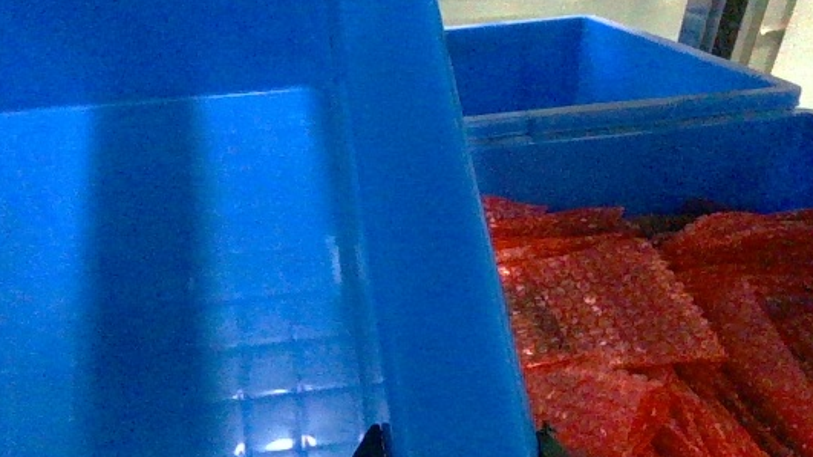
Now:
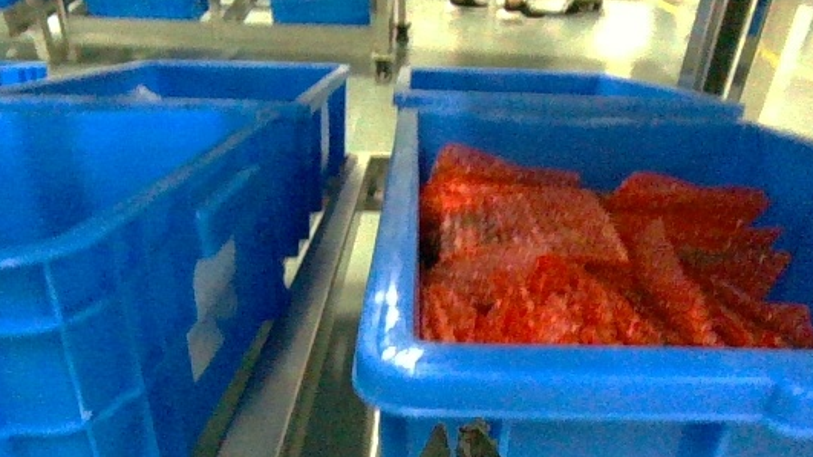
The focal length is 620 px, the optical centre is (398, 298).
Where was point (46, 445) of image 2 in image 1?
out of view
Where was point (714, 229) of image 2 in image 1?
[794, 269]
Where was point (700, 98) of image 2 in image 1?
[742, 75]
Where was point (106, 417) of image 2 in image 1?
out of view
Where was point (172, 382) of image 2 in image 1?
out of view
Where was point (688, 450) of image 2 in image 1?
out of view
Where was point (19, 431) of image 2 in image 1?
out of view
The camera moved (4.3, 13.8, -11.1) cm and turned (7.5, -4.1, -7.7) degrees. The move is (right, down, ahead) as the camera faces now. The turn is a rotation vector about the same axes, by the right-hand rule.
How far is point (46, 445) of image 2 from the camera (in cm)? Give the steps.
In image 1: out of view, so can't triangulate
Estimated depth ≈ 25.2 cm
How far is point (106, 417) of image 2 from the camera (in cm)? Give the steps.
In image 1: out of view, so can't triangulate
Estimated depth ≈ 25.8 cm
